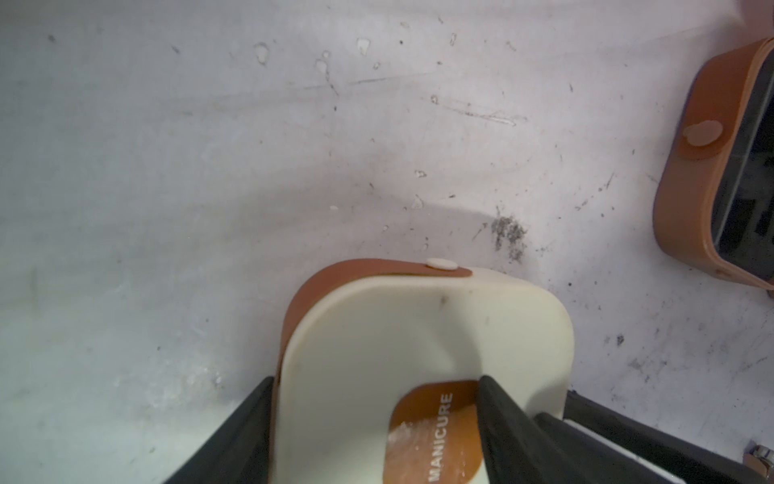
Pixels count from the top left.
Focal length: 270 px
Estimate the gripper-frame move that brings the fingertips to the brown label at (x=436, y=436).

0.7 inches to the right, 0.4 inches down, 0.3 inches back

